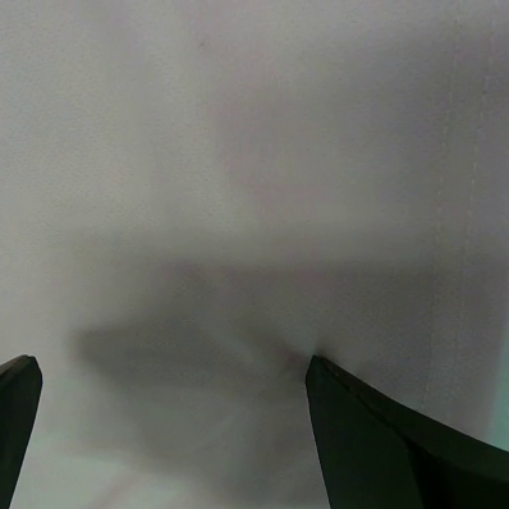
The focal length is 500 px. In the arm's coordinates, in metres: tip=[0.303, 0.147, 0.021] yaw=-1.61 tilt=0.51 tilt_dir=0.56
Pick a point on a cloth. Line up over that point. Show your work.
Cloth: pixel (170, 198)
Where the gripper would land: (185, 351)
Gap right in the picture: about -0.004 m
Gap up in the picture: about 0.049 m
Picture right, in the arm's axes = (cos(yaw), sin(yaw)) = (cos(-1.61), sin(-1.61)) = (-0.039, -0.999)
Picture up, in the arm's axes = (-sin(yaw), cos(yaw)) = (0.999, -0.039)
Move = gap right * picture right + gap up * picture up = -0.004 * (-0.039, -0.999) + 0.049 * (0.999, -0.039) = (0.049, 0.002) m
New position = tip + move = (0.303, 0.147) + (0.049, 0.002) = (0.352, 0.149) m
Length of the move = sqrt(0.049^2 + 0.002^2) = 0.049 m
Lined up before the move (within 0.02 m)? 0.049 >= 0.02, so no
